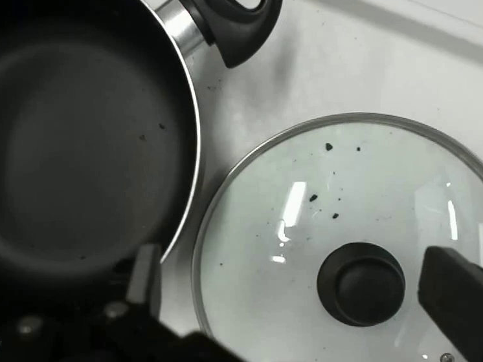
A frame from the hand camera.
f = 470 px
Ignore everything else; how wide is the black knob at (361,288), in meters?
About 0.063 m.
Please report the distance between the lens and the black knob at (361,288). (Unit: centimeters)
Roughly 35.1 cm from the viewpoint.
